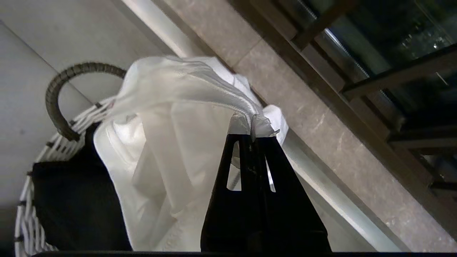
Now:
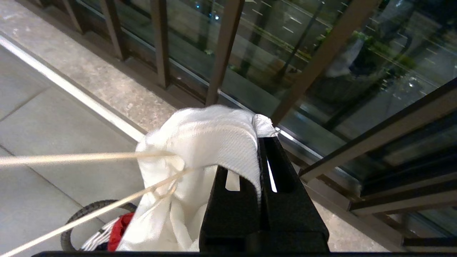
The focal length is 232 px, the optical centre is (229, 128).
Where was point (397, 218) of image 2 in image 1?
[430, 161]
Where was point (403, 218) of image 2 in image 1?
[436, 163]
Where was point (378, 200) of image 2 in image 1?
[435, 133]
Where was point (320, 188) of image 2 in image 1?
[361, 111]
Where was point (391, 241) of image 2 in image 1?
[419, 181]
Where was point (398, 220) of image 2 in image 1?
[431, 163]
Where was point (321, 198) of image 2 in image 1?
[358, 123]
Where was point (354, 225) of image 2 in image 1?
[381, 159]
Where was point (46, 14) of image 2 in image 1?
out of view
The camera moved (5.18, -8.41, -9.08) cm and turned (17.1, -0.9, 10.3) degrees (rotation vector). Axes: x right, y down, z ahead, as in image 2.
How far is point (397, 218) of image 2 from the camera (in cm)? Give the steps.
Same point in image 1: (430, 161)
Lens distortion: small
Corrected for the turn = (430, 161) rotated by (-17.1, 0.9, -10.3) degrees = (460, 196)
Shift in x = 460 - 397 = 63 px
Pixels from centre = 460 - 229 = 231 px
Depth = (focal length * move right - pixels from centre * move ahead) / shift = (232 * 5.18 - 231 * (-9.08)) / 63 = (1201.76 - (-2097.48)) / 63 = 3299.24 / 63 = 52.4 cm
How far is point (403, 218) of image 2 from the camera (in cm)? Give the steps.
Same point in image 1: (436, 163)
Lens distortion: small
Corrected for the turn = (436, 163) rotated by (-17.1, 0.9, -10.3) degrees = (467, 197)
Shift in x = 467 - 403 = 64 px
Pixels from centre = 467 - 229 = 238 px
Depth = (focal length * move right - pixels from centre * move ahead) / shift = (232 * 5.18 - 238 * (-9.08)) / 64 = (1201.76 - (-2161.04)) / 64 = 3362.8 / 64 = 52.5 cm
